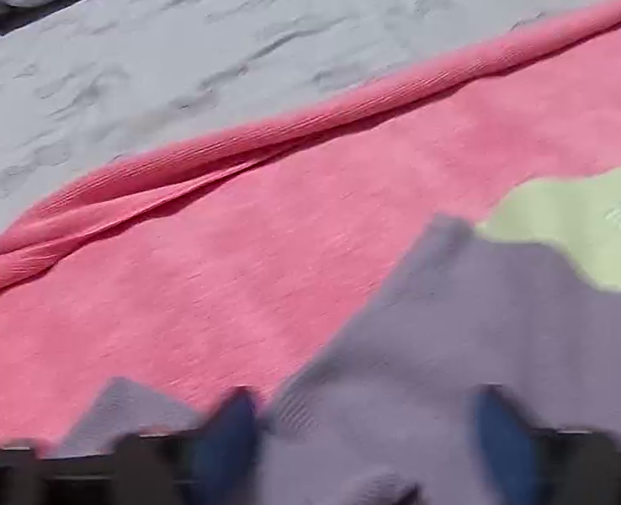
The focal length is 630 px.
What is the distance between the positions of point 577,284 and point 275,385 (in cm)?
9.2

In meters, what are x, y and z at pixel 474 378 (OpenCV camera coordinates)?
(0.041, 0.032, 0.154)

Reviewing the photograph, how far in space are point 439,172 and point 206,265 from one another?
0.320 ft

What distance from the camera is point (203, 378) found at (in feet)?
0.627

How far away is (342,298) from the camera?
20.5cm

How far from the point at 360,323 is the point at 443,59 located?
7.15 inches

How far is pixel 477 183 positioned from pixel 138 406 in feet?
0.481

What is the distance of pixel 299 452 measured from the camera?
14.6cm

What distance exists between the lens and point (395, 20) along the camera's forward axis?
0.397 meters

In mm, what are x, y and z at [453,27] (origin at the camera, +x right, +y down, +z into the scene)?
(88, -142, 373)

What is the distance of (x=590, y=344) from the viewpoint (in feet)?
0.502

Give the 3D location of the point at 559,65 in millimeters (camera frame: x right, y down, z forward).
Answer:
(127, -97, 296)

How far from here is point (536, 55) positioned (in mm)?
306

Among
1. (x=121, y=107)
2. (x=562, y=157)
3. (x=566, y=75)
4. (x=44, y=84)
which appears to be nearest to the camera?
(x=562, y=157)

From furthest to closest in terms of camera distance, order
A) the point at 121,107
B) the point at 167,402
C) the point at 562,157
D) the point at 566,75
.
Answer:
the point at 121,107 > the point at 566,75 > the point at 562,157 > the point at 167,402

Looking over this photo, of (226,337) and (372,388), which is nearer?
(372,388)

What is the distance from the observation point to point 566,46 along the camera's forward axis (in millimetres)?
312

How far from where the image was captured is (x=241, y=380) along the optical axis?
18.7 centimetres

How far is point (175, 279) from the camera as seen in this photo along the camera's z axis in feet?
0.758

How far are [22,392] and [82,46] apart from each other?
41.3 cm

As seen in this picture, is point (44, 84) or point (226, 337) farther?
point (44, 84)

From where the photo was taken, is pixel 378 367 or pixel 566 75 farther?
pixel 566 75

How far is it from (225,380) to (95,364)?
0.169 feet
